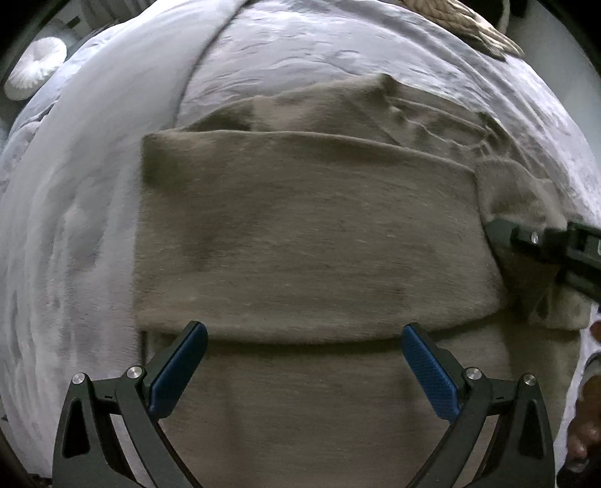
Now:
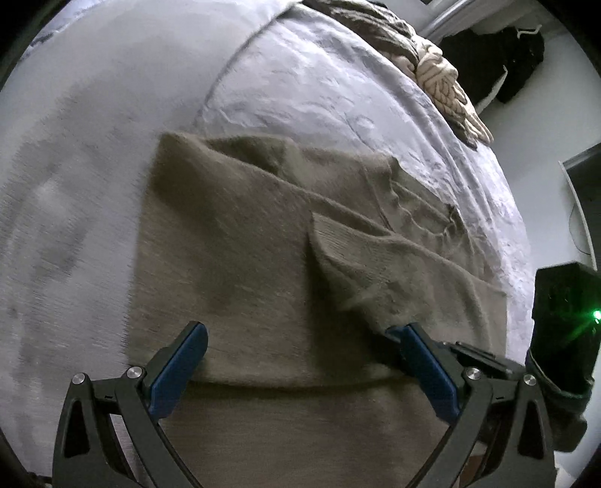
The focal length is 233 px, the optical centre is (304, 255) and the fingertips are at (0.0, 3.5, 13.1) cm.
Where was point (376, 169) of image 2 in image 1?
[362, 89]
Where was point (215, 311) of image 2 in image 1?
[199, 268]
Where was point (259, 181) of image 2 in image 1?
[223, 140]
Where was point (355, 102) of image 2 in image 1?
[333, 42]
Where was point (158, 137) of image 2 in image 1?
[142, 142]
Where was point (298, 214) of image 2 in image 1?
[268, 156]
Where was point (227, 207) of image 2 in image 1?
[195, 172]
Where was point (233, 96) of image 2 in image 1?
[205, 84]
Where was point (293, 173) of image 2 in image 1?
[264, 122]
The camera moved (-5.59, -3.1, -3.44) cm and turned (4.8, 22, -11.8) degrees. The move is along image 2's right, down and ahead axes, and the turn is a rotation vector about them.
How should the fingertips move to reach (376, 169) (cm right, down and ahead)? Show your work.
Match in image 1: (362, 89)
Lens distortion: too large to triangulate
Depth ≈ 19.6 cm
Right of the camera ≈ 6.6 cm
Down from the camera ≈ -7.9 cm
Offset = (right, down, depth) - fingertips = (6.6, -7.9, 19.6) - (0.0, 3.5, 13.1) = (6.6, -11.4, 6.5) cm
Would the fingertips close on that exact spot? no
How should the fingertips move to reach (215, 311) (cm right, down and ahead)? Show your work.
Match in image 1: (199, 268)
Lens distortion: small
Corrected for the turn = (199, 268) rotated by (-4.8, -22, 11.8) degrees = (57, 255)
Parallax in x = 57 - 215 = -158 px
Pixels from centre = 57 - 304 = -247 px
Depth = (focal length · move right - pixels from centre · move ahead) / parallax = (233 · (-5.59) - (-247) · (-3.44)) / (-158) = (-1302.47 - 849.68) / (-158) = -2152.15 / (-158) = 13.6 cm
Right of the camera ≈ -5.6 cm
Down from the camera ≈ 3.6 cm
Offset = (right, down, depth) - fingertips = (-5.6, 3.6, 13.6) - (0.0, 3.5, 13.1) = (-5.6, 0.1, 0.5) cm
Would the fingertips close on that exact spot? no
